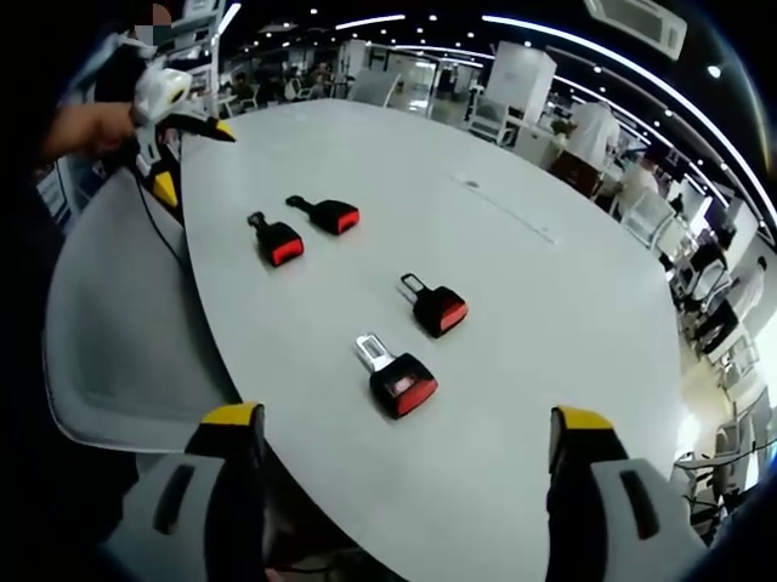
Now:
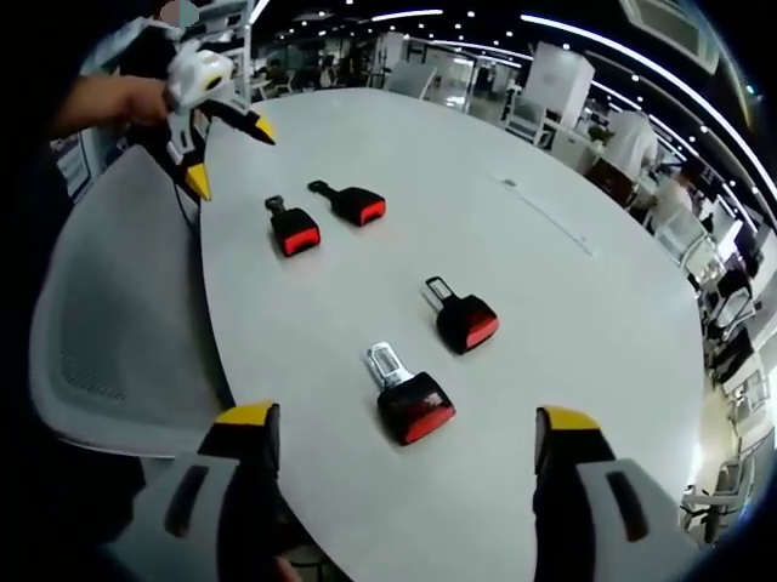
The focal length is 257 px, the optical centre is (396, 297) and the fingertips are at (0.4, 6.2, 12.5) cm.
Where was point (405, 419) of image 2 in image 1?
[395, 394]
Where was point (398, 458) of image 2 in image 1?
[392, 431]
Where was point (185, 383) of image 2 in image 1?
[189, 383]
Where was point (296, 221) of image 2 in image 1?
[280, 234]
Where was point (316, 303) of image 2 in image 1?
[305, 305]
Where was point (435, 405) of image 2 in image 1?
[420, 380]
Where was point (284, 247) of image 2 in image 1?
[272, 259]
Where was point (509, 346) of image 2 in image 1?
[480, 327]
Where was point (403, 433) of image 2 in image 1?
[394, 407]
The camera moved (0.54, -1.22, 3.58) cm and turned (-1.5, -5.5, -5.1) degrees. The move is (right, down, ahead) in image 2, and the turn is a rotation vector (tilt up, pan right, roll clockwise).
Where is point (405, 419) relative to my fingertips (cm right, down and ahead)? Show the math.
Same point in image 1: (395, 394)
Lens distortion: too large to triangulate
Estimated depth ~ 17.3 cm
Right of the camera ~ 0.7 cm
Down from the camera ~ 8.9 cm
From the fingertips = (right, down, depth) - fingertips = (0.7, 8.9, 17.3) - (0.4, 6.2, 12.5) = (0.3, 2.7, 4.8) cm
If I closed now, would that point be between the fingertips? no
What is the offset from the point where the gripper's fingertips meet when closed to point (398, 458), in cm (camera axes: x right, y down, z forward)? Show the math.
Same point in image 1: (392, 431)
Lens distortion: too large to triangulate
Estimated depth ~ 17.3 cm
Right of the camera ~ 0.2 cm
Down from the camera ~ 12.7 cm
From the fingertips = (right, down, depth) - fingertips = (0.2, 12.7, 17.3) - (0.4, 6.2, 12.5) = (-0.2, 6.5, 4.8) cm
If I closed now, would that point be between the fingertips? no
